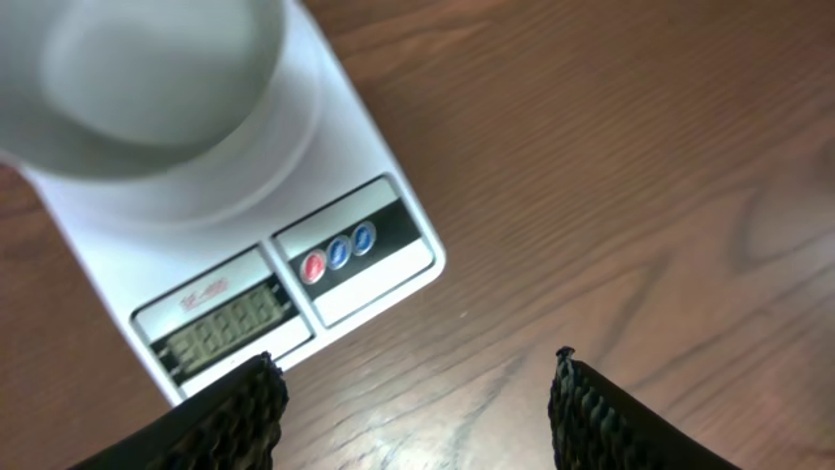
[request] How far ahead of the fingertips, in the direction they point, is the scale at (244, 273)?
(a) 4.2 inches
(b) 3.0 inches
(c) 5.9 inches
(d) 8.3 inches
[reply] (a)
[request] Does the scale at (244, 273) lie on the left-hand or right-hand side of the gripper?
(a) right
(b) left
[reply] (b)
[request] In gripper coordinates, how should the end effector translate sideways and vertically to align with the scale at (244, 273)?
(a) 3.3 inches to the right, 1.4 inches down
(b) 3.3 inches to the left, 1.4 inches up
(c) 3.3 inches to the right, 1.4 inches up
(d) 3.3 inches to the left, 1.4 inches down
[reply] (d)
